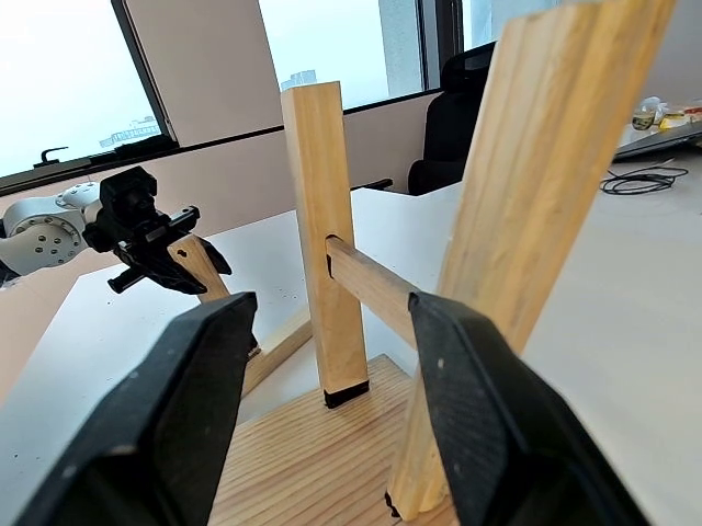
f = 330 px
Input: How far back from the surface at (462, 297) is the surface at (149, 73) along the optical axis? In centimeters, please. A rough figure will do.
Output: The camera's distance to the surface at (149, 73) is greater than its distance to the surface at (462, 297) by 112cm.
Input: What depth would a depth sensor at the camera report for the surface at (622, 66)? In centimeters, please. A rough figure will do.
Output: Measured from the camera, the surface at (622, 66) is 7cm away.
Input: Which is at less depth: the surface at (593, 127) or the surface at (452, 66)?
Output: Measured from the camera, the closer of the surface at (593, 127) and the surface at (452, 66) is the surface at (593, 127).
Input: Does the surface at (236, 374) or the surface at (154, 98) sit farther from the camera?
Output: Between the surface at (236, 374) and the surface at (154, 98), the more distant from the lens is the surface at (154, 98).
